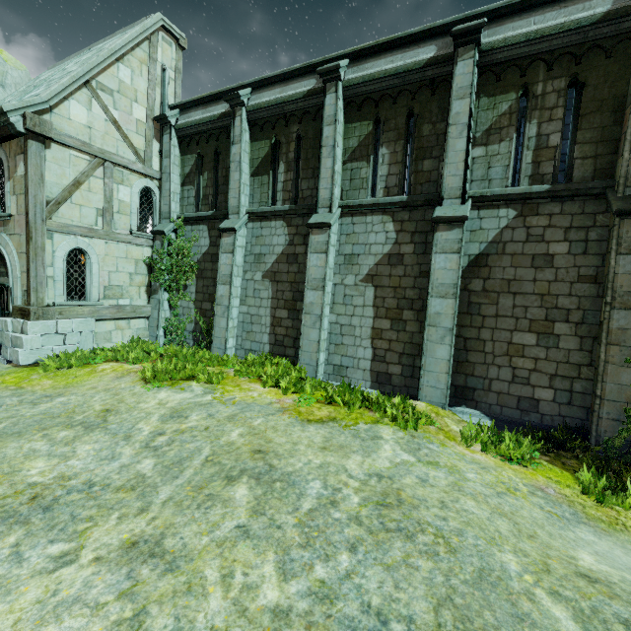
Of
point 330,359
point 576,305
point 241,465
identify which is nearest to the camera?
point 241,465

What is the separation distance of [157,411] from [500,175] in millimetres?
10018

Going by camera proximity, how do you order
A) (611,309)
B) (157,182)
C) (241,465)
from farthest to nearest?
(157,182) → (611,309) → (241,465)

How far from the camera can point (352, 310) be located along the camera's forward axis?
32.0ft

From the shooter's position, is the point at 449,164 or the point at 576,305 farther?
the point at 449,164

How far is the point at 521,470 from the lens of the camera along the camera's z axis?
18.5ft

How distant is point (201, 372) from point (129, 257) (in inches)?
269

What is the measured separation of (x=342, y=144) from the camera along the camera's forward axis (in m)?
9.97

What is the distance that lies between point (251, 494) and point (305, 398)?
3.46 meters

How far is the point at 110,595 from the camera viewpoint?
2703mm

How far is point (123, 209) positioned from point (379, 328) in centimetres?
1068

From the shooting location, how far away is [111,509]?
13.1 ft

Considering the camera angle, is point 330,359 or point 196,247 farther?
point 196,247

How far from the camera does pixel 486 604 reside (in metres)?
2.78

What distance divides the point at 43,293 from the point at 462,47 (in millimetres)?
13963

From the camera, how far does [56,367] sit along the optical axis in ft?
31.3

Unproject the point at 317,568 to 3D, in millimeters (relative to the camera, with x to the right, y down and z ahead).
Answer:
(24, 2433, 3035)

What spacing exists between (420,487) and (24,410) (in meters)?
8.29

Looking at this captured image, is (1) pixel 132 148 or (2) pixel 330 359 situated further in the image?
(1) pixel 132 148

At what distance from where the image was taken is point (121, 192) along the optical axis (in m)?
12.0

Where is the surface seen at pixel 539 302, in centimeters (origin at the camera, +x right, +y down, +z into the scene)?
(542, -32, 762)

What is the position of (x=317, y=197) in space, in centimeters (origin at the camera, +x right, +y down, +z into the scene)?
(8, -373, 999)

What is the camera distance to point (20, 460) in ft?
16.7
